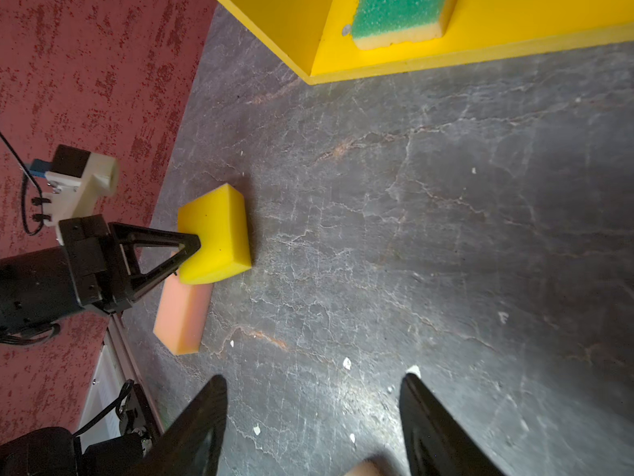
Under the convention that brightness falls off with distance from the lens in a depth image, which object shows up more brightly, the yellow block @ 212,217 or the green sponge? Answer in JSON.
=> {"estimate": "the green sponge"}
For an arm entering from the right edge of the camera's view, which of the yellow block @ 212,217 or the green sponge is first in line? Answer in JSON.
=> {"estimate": "the green sponge"}
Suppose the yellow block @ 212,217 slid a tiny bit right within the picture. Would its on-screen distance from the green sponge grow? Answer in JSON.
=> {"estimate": "no"}
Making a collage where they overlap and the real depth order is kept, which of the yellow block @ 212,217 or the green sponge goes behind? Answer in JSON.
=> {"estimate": "the yellow block"}
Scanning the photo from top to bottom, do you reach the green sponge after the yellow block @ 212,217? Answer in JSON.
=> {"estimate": "no"}
